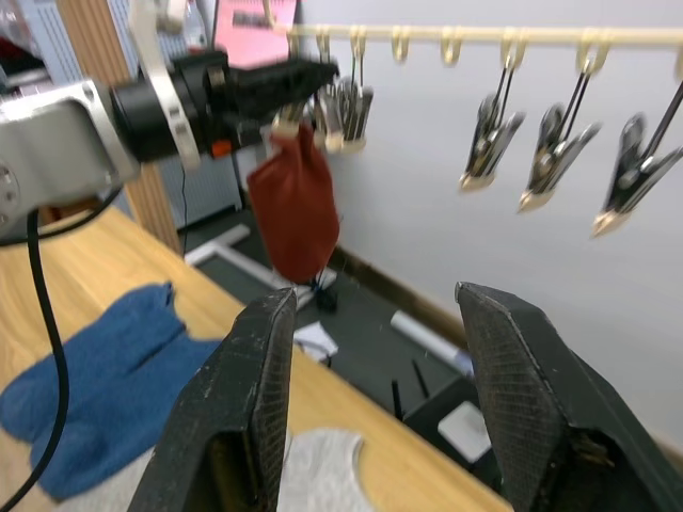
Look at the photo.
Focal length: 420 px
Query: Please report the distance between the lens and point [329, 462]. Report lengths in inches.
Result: 11.6 in
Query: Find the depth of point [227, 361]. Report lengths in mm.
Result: 69 mm
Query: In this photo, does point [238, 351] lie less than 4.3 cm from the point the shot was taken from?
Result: No
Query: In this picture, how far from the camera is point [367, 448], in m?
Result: 0.311 m
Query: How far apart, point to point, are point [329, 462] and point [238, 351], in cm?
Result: 26.1 cm
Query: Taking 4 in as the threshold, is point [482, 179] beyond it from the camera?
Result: Yes
